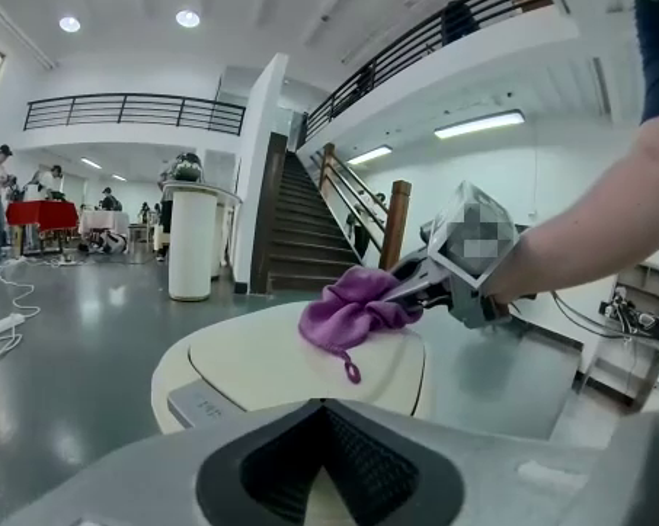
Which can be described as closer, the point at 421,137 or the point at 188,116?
the point at 421,137

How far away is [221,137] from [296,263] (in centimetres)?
460.0

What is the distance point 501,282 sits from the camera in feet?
0.629

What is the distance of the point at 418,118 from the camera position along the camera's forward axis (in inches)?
115.30

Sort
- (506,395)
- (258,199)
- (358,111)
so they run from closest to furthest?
(506,395) < (258,199) < (358,111)

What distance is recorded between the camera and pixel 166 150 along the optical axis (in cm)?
440.4

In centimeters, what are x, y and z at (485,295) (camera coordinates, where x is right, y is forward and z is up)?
(17.1, 21.1, -3.2)

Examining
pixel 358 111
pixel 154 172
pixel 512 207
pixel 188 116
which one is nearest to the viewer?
pixel 512 207

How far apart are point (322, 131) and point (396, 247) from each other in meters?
3.190

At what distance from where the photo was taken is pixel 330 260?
2570mm

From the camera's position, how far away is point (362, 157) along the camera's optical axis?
4086 mm

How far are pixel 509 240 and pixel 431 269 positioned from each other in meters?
0.086

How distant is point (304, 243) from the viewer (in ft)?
8.569

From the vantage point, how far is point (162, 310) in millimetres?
1097

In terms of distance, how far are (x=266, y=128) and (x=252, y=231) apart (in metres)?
0.816

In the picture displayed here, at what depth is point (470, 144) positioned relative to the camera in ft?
9.045

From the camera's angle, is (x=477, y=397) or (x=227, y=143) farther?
(x=227, y=143)

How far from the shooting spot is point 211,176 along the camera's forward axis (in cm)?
548.6

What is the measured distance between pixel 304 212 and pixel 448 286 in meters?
3.150

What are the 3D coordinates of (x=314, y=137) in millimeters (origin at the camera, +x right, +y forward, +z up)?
(-302, 4438, 2693)

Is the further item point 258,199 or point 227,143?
point 227,143

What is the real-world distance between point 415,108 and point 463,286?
10.824 ft

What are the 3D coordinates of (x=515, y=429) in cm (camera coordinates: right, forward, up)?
(67.1, 50.4, -56.8)
